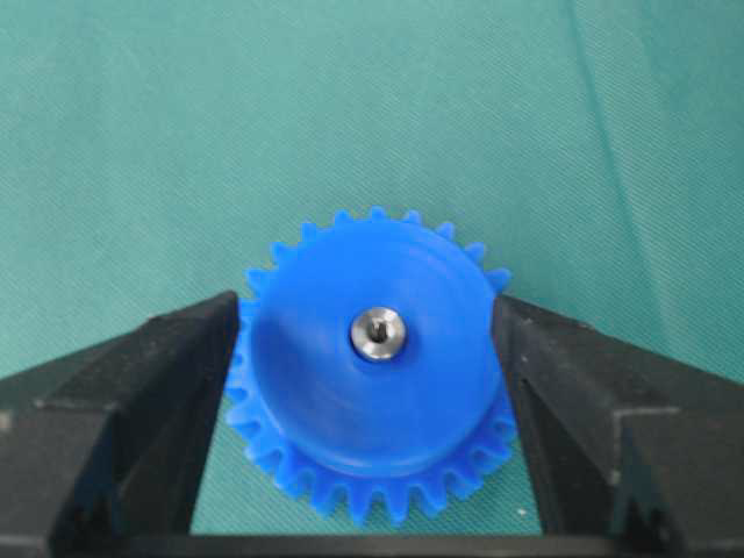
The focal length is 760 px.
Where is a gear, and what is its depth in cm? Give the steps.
Position in the image: (365, 388)
Opposite edges: (364, 219), (373, 499)
Size in pixels = √((373 − 364)² + (499 − 219)²) = 280 px
Physical size ≈ 6.7 cm
Distance from the camera = focal length × physical size ÷ size in pixels = 760 × 6.7 ÷ 280 = 18.2 cm
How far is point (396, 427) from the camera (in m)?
0.167
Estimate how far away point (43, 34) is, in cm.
25.7
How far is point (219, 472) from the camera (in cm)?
20.6
